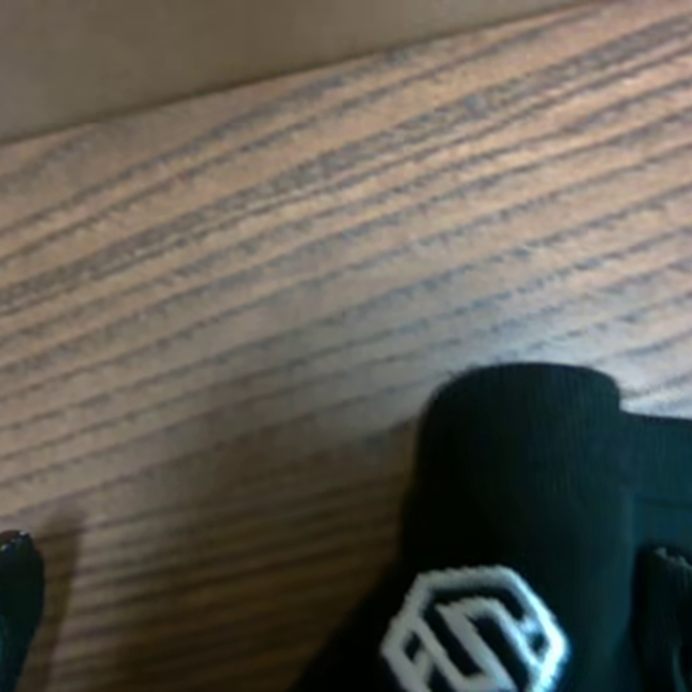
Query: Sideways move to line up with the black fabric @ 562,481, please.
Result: It's 0.034 meters to the right.
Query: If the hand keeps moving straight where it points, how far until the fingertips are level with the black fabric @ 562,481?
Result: About 0.005 meters, forward only.
